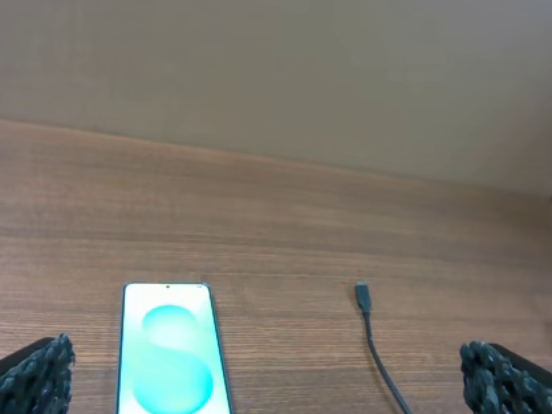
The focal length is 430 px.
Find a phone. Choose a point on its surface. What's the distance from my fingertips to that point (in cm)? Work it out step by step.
Where the fingertips would meet: pixel (271, 362), depth: about 9.5 cm
Phone: pixel (173, 406), depth: about 26.0 cm
Forward = object depth - fingertip depth = 26.0 - 9.5 = 16.5 cm
Right of the fingertips: about -6.1 cm
Down from the fingertips: about 8.5 cm
Total distance = sqrt(forward^2 + right^2 + down^2) = sqrt(16.5^2 + (-6.1)^2 + 8.5^2) = 19.5 cm
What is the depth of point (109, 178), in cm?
48.5
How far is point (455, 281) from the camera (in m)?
0.480
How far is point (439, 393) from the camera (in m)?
0.334
